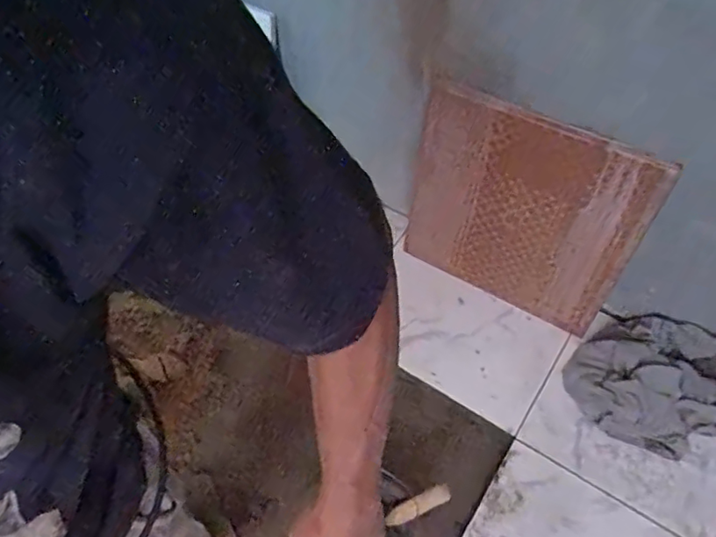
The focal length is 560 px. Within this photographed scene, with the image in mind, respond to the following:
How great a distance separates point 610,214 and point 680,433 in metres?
0.48

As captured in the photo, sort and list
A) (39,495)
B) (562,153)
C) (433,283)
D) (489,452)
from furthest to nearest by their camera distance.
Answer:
(433,283), (489,452), (562,153), (39,495)

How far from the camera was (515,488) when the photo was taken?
1.18 meters

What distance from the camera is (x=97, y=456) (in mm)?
344

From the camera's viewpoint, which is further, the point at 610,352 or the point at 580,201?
the point at 610,352

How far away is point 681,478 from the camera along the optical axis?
115.7 cm

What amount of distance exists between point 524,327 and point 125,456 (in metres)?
1.15

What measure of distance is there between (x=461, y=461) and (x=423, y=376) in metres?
0.20

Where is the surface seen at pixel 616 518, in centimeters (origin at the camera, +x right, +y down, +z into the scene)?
(51.3, 49.6, 113.5)

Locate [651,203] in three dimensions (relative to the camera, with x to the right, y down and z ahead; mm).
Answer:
(546, -122, 1065)

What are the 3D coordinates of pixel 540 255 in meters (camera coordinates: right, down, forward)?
(0.414, -0.029, 1.294)

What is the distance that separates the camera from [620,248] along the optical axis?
116.2 cm

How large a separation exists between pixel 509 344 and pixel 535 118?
0.53m

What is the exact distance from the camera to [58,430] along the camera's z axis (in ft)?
1.05

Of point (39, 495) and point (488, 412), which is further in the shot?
point (488, 412)

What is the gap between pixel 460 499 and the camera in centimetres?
117.4

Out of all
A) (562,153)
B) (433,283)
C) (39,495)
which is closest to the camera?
(39,495)

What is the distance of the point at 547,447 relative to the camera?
1.22 metres

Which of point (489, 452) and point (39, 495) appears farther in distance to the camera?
point (489, 452)

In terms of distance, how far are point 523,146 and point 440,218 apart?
29.7 cm

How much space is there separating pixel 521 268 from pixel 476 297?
14.3cm

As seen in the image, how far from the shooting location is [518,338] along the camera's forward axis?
134.6 centimetres

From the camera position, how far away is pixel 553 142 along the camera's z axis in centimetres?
109.7
